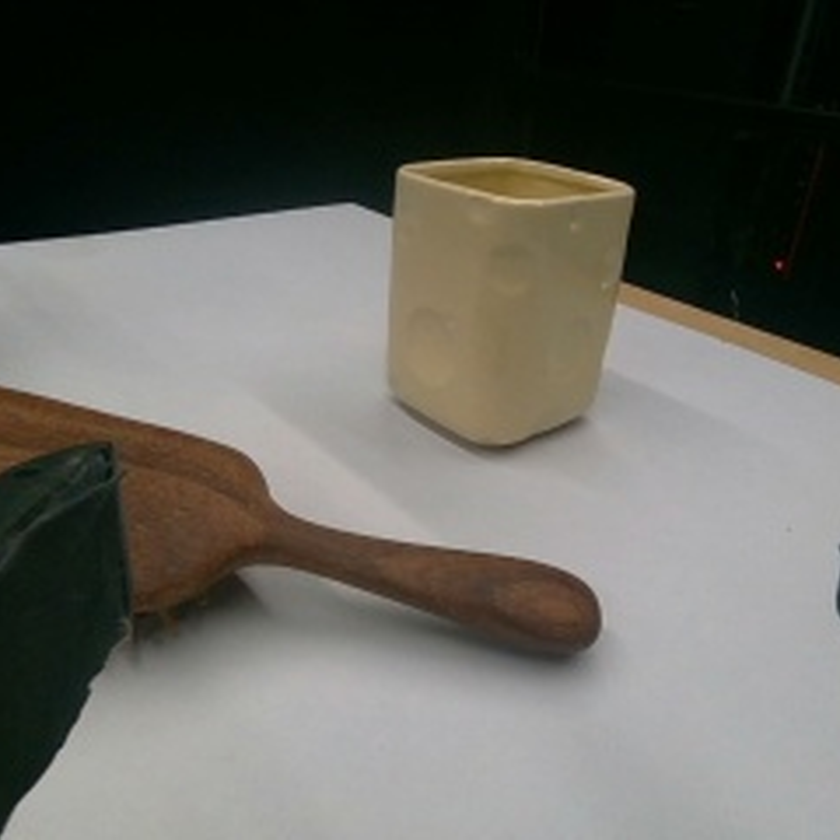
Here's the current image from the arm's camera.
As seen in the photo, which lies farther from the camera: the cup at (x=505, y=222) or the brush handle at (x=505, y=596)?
cup
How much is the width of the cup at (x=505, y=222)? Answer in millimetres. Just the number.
98
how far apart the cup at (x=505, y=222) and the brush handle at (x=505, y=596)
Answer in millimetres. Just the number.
140
